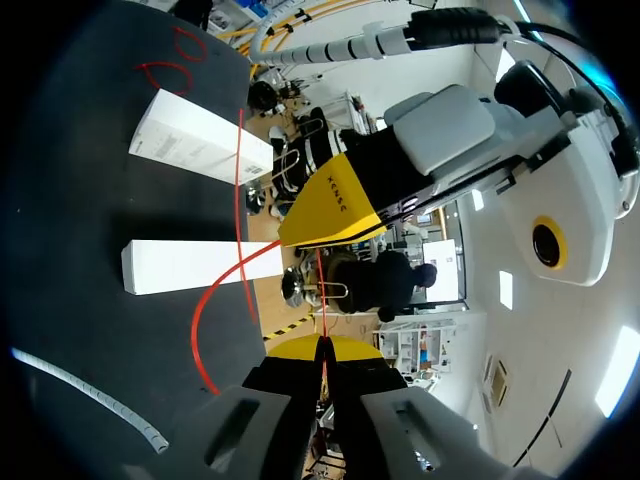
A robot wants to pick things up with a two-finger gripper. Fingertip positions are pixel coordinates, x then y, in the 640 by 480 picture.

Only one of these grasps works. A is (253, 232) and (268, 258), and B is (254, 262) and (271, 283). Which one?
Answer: A

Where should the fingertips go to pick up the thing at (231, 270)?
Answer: [[252, 262], [265, 239]]

